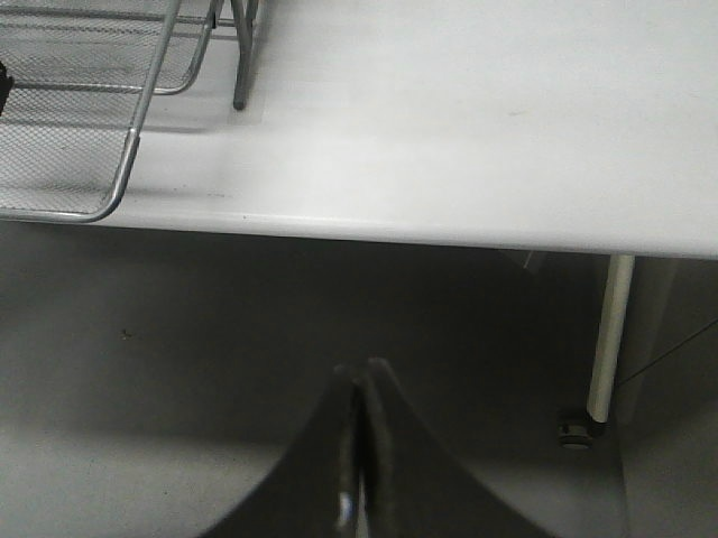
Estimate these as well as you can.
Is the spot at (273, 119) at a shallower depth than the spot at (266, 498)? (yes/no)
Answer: No.
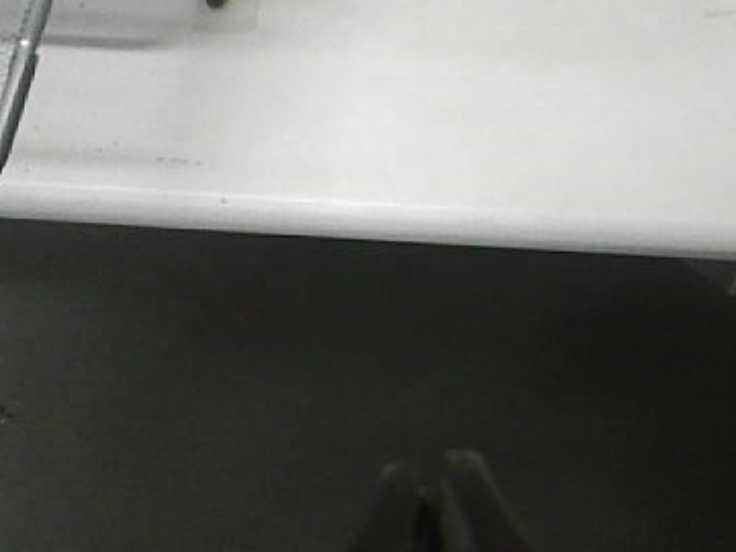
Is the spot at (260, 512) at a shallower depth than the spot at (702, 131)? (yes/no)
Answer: No.
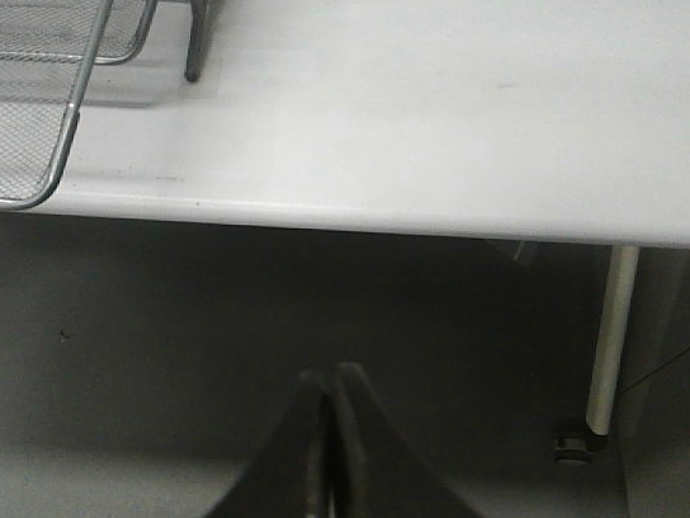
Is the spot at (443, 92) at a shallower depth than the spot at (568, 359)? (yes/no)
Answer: Yes.
